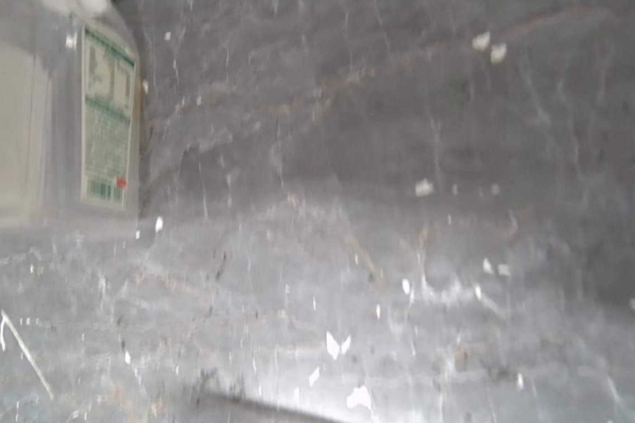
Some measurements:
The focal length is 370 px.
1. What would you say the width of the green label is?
2.2 cm.
